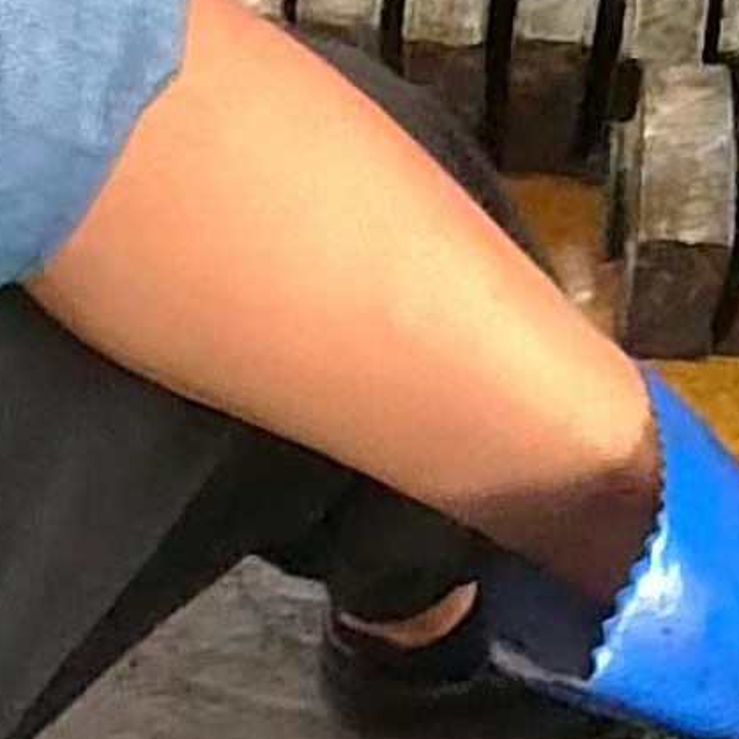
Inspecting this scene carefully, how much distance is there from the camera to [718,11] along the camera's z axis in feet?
2.942

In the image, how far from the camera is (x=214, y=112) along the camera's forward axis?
0.969 feet

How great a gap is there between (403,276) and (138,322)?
0.231ft

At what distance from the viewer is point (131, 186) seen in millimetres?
303

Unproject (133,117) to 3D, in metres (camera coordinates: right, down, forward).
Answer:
(-0.052, -0.056, 0.284)

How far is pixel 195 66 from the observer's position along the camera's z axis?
291mm

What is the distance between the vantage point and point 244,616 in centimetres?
87.0

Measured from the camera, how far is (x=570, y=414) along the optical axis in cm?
31.8

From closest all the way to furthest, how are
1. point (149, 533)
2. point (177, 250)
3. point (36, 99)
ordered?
point (36, 99) < point (177, 250) < point (149, 533)

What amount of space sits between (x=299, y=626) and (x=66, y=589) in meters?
0.476

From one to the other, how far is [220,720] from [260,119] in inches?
24.21

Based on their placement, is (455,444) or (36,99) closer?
(36,99)

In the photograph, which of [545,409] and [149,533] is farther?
[149,533]

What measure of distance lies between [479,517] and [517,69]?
667 mm

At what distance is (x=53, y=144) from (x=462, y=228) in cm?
10.6

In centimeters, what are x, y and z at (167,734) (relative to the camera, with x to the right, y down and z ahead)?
(-12.9, 23.6, 84.3)

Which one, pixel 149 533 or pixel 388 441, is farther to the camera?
pixel 149 533

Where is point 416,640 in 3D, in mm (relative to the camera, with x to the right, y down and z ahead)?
(28, 153, 718)

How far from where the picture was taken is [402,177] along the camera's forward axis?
12.72 inches

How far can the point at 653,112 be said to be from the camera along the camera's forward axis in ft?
2.772

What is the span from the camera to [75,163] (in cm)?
28.2

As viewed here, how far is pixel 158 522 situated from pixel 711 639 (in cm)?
17.7

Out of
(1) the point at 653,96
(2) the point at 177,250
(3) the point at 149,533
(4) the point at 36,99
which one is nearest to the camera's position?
(4) the point at 36,99
